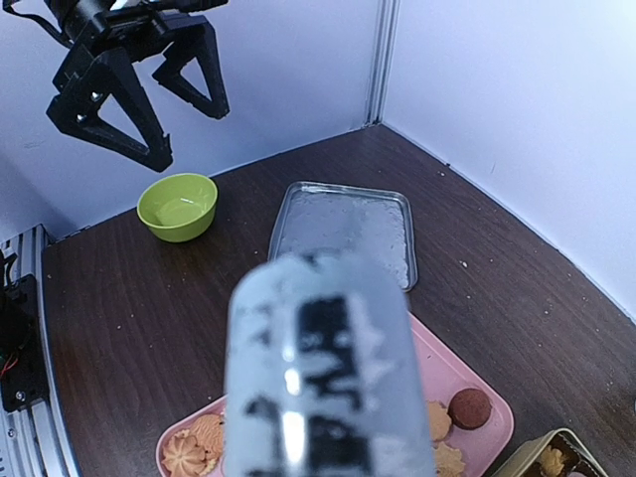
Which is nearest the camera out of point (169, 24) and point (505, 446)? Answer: point (169, 24)
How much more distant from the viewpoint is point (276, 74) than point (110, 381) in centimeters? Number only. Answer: 26.3
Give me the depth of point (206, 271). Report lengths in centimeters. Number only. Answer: 40.4
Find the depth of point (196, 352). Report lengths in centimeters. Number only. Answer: 32.8
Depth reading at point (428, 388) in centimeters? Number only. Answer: 31.3
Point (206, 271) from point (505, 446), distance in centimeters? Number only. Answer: 40.0
